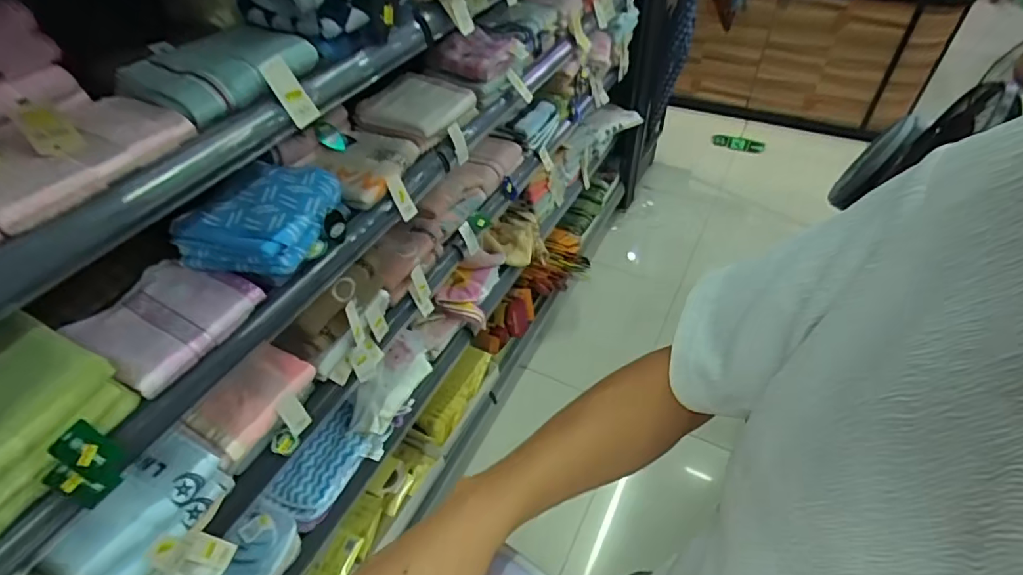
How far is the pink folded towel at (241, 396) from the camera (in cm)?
81.8
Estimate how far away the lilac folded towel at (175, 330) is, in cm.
68.7
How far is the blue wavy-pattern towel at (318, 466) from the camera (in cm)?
109.7
